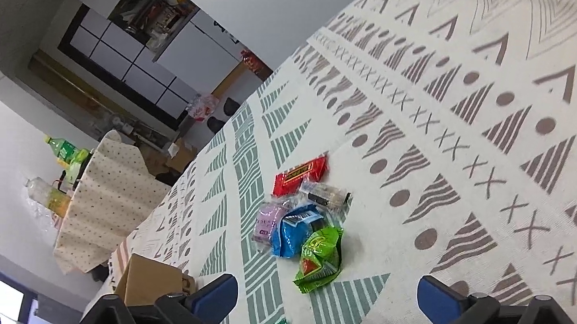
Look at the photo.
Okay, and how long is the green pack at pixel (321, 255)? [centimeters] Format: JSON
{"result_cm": 5.2}
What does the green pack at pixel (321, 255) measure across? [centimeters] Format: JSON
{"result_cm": 3.2}
